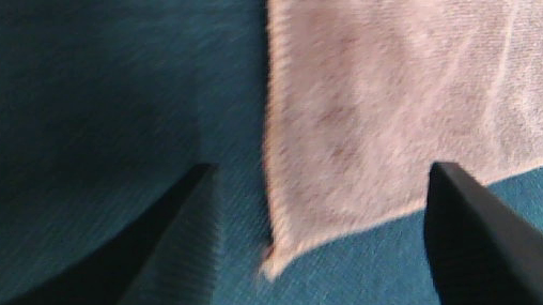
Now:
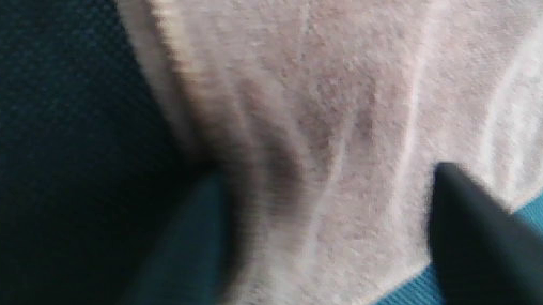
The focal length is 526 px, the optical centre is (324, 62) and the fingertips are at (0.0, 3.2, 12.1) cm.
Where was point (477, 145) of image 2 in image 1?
out of view
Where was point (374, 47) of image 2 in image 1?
out of view
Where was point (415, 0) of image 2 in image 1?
out of view
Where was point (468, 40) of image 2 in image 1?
out of view
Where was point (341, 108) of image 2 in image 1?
[459, 27]
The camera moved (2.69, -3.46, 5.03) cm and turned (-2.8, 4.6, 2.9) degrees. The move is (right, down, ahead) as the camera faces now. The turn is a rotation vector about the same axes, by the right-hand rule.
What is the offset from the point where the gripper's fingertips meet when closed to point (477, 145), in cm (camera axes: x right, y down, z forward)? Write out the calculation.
Same point in image 1: out of view, so can't triangulate
Estimated depth ≈ 18.5 cm
Right of the camera = (x - centre x) · depth / focal length = (477 - 324) · 18.5 / 526 = 5.4 cm
Down from the camera = (y - centre y) · depth / focal length = (145 - 62) · 18.5 / 526 = 2.9 cm
From the fingertips = (right, down, depth) - fingertips = (5.4, 2.9, 18.5) - (0.0, 3.2, 12.1) = (5.4, -0.3, 6.4) cm
Would closing now pinch that exact spot? no
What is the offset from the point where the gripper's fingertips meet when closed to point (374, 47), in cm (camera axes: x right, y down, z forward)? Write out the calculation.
Same point in image 1: out of view, so can't triangulate
Estimated depth ≈ 14.5 cm
Right of the camera = (x - centre x) · depth / focal length = (374 - 324) · 14.5 / 526 = 1.4 cm
Down from the camera = (y - centre y) · depth / focal length = (47 - 62) · 14.5 / 526 = -0.4 cm
From the fingertips = (right, down, depth) - fingertips = (1.4, -0.4, 14.5) - (0.0, 3.2, 12.1) = (1.4, -3.6, 2.4) cm
Would closing now pinch that exact spot? no
